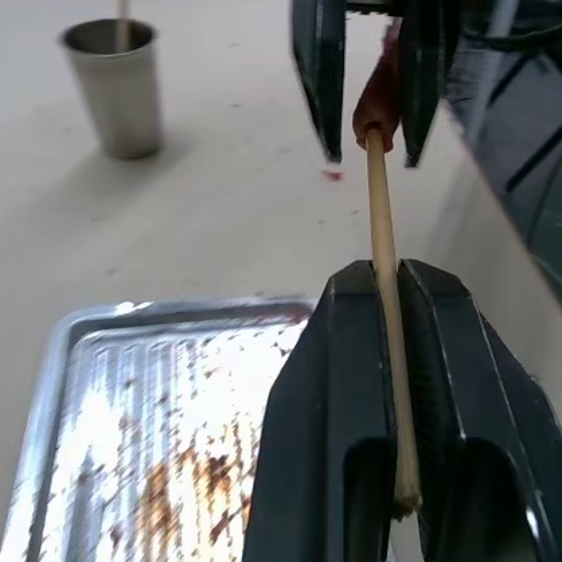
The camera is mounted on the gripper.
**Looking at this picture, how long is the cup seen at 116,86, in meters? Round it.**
Roughly 0.10 m.

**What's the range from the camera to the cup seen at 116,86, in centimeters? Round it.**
Somewhere near 36 cm.

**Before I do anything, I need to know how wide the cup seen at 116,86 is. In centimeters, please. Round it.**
Best guess: 5 cm.

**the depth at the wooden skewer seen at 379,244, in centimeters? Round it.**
10 cm from the camera.

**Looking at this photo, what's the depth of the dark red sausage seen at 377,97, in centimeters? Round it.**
Its depth is about 14 cm.

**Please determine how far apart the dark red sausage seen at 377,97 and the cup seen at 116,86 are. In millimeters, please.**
Roughly 289 mm in a straight line.

